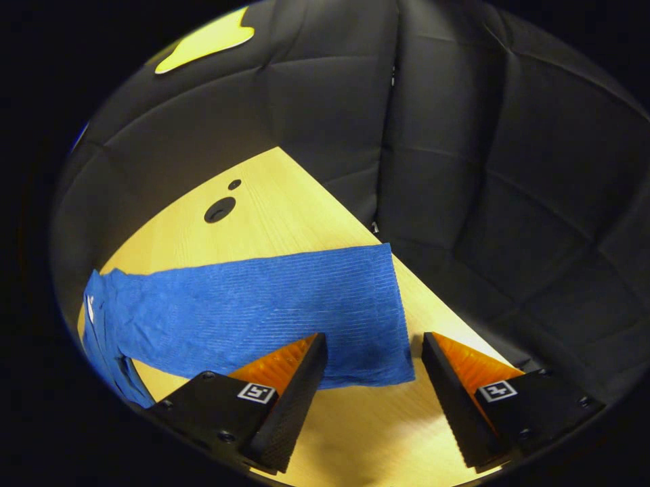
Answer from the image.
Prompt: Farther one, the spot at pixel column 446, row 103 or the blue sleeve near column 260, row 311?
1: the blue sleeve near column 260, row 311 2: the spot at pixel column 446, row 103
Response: 2

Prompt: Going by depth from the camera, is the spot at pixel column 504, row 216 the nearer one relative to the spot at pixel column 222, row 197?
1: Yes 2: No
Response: 2

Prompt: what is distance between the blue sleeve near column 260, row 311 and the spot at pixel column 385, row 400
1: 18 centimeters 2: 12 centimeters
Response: 2

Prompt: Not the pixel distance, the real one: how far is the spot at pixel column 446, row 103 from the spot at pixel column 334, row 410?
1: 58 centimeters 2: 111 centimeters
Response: 1

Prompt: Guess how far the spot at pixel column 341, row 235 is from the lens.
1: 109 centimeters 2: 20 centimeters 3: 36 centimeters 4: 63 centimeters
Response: 2

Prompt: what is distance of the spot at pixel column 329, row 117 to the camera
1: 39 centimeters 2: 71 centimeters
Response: 1

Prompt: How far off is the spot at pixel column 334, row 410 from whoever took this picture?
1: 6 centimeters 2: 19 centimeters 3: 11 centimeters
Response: 3

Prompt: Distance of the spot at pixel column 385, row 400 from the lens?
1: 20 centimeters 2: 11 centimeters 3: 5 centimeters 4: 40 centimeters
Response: 2

